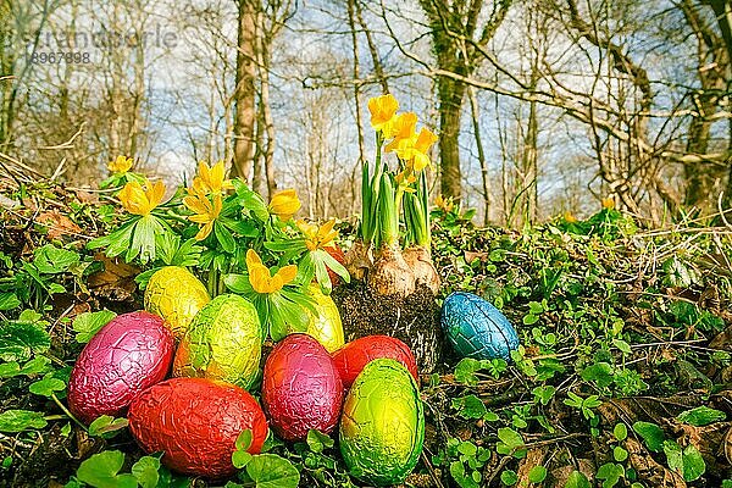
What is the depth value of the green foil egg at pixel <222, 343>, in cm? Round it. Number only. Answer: 28
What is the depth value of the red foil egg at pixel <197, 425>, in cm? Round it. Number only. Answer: 25
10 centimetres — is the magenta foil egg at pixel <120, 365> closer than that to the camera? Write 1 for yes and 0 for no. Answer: 0
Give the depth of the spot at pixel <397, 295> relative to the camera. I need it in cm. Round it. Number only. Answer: 36
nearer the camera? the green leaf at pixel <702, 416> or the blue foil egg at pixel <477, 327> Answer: green leaf
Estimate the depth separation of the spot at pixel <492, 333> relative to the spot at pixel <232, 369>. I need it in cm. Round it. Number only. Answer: 6
